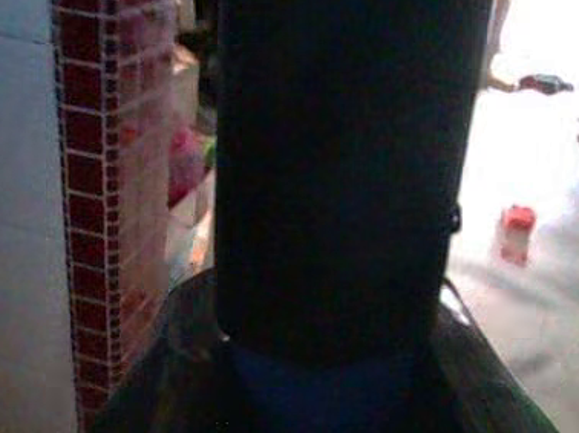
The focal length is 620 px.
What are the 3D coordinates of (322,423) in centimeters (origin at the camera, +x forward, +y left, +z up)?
(6.7, -0.4, -2.2)

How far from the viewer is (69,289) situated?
0.76 meters

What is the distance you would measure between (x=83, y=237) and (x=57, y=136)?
0.12m

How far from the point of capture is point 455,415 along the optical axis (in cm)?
6.2

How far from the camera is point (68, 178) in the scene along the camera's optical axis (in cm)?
69.0

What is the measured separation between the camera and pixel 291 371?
0.07 meters

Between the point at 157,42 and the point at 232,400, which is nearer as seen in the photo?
the point at 232,400

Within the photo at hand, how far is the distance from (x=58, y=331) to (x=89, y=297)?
93 millimetres

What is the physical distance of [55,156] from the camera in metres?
0.69

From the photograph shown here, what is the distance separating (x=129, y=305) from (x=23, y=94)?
0.29 metres

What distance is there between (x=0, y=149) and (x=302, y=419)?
28.78 inches

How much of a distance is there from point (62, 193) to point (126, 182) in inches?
3.20

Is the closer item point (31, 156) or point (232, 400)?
point (232, 400)

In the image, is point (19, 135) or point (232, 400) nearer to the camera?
point (232, 400)

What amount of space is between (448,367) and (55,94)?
65.8 cm

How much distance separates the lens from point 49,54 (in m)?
0.64

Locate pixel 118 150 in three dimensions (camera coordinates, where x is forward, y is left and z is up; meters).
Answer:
(0.662, 0.183, 0.070)

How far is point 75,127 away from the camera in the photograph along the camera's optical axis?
66.0 cm

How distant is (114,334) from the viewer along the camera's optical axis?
766mm

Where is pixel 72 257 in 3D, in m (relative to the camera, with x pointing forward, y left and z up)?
(0.737, 0.263, -0.050)

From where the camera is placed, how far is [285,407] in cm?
6.7
